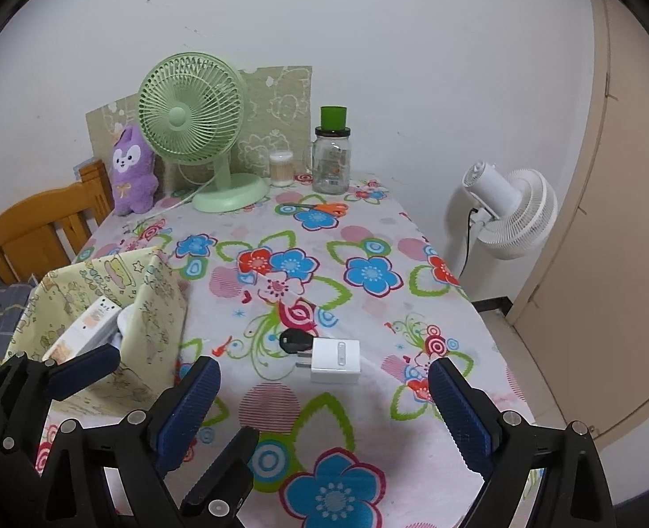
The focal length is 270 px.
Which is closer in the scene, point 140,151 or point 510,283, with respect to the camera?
point 140,151

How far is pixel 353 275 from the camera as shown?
1.200ft

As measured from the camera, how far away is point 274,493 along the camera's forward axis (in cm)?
15.8

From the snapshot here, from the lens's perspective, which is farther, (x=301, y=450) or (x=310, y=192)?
(x=310, y=192)

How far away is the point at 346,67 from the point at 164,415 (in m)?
0.69

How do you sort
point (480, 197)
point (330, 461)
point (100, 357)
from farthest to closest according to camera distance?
point (480, 197) > point (330, 461) > point (100, 357)

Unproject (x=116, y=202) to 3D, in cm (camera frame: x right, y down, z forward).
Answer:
(-49.4, -15.8, 50.1)

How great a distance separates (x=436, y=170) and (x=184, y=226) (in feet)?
2.20

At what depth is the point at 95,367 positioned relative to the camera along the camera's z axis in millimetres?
105

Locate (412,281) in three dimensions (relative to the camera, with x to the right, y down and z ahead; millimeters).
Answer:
(120, 23, 360)

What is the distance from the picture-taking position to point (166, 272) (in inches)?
10.14

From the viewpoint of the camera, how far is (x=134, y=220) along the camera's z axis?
509 millimetres

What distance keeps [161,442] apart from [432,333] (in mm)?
293

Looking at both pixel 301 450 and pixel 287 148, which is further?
pixel 287 148

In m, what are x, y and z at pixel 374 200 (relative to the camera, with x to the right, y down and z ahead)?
(0.103, -0.131, 0.549)

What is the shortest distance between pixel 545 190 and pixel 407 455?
67.8 cm

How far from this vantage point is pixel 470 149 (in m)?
0.68

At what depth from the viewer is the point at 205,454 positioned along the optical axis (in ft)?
0.58

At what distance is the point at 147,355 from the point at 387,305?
266 millimetres

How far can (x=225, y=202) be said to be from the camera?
50.8cm

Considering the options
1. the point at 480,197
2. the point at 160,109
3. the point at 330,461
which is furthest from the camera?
the point at 480,197

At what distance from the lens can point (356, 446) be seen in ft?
0.63

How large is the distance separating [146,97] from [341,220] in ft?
1.40
